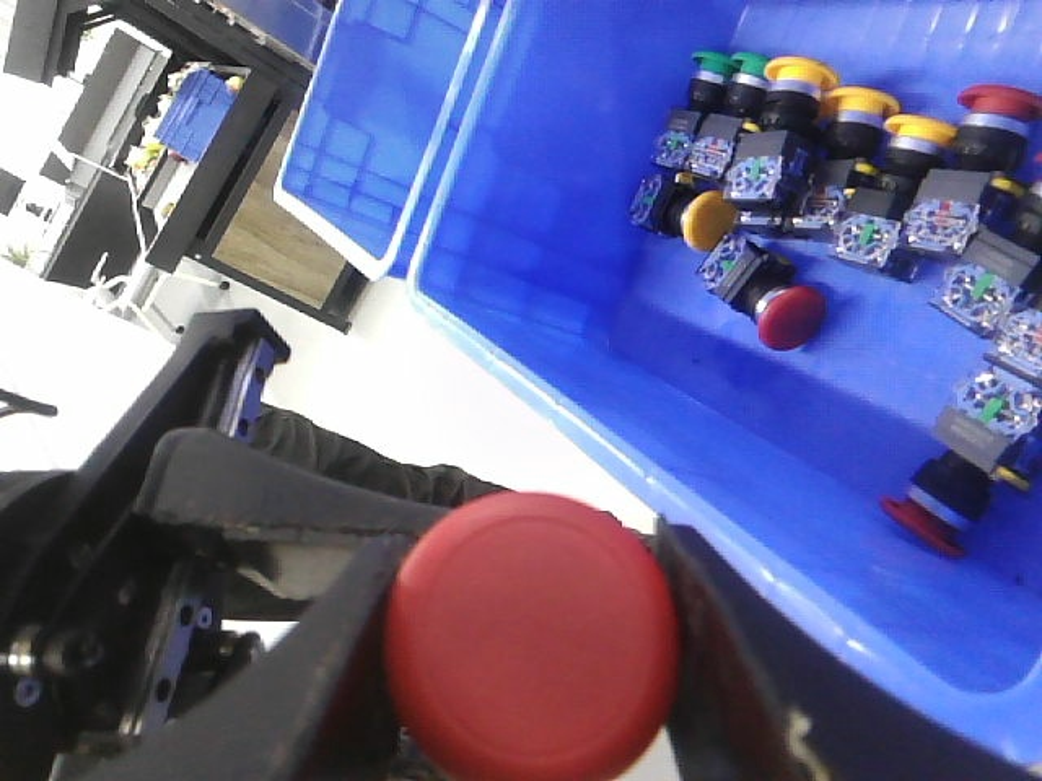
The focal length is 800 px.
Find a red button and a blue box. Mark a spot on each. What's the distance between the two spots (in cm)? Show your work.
Red button: pixel (533, 651), depth ≈ 9.3 cm
Blue box: pixel (541, 324), depth ≈ 55.3 cm
Gap across the image ≈ 6.7 cm
Depth gap = 55.3 − 9.3 = 46.0 cm
Total distance = √(gap across the image² + depth gap²) = √(6.7² + 46.0²) = 46.5 cm
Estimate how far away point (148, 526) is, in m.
0.16
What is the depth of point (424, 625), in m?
0.09
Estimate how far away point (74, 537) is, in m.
0.16
